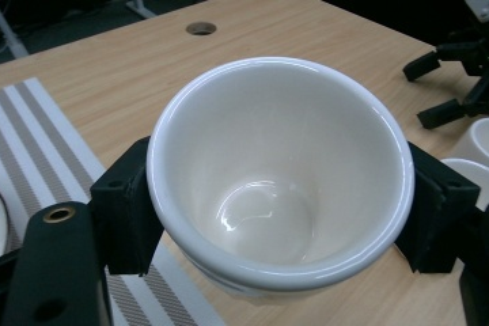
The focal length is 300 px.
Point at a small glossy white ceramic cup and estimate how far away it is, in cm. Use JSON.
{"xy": [280, 163], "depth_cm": 12.0}
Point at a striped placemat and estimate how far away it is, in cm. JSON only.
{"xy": [27, 152], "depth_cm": 29.4}
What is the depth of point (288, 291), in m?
0.064
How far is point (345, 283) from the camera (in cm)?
21.9
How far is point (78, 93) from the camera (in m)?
0.359
